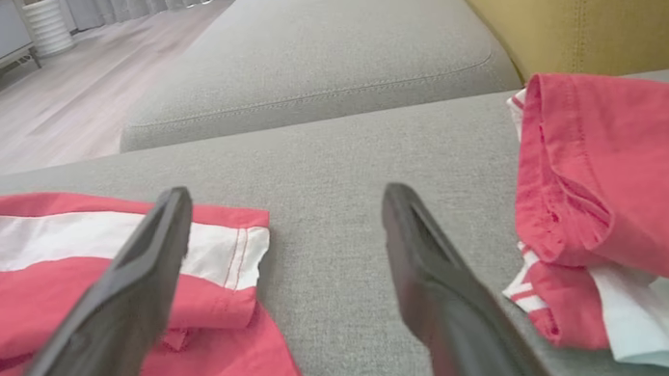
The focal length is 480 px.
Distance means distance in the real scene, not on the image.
The straight-line distance between pixel (392, 43) and pixel (593, 245) is 49.6 cm.
The photo places pixel (392, 43) at a depth of 63.4 cm.
The camera sees pixel (594, 373) at a depth of 18.3 cm.
The camera is separated from pixel (416, 287) by 8.7 cm.
distance from pixel (416, 287) to pixel (0, 156) is roughly 198.0 cm
